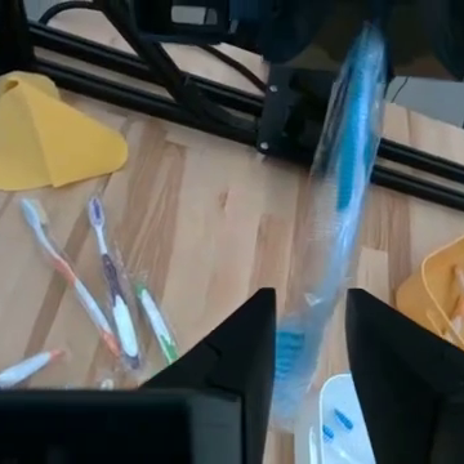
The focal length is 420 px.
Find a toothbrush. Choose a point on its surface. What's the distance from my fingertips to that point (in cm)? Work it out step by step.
Where the fingertips would meet: pixel (313, 305), depth ≈ 10.9 cm
Toothbrush: pixel (124, 324), depth ≈ 39.3 cm
Forward = object depth - fingertip depth = 39.3 - 10.9 = 28.4 cm
Right of the fingertips ≈ -15.0 cm
Down from the fingertips ≈ 6.6 cm
Straight-line distance = sqrt(forward^2 + right^2 + down^2) = sqrt(28.4^2 + (-15.0)^2 + 6.6^2) = 32.8 cm
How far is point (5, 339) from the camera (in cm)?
36.6
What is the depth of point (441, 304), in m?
0.528
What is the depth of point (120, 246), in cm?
43.8
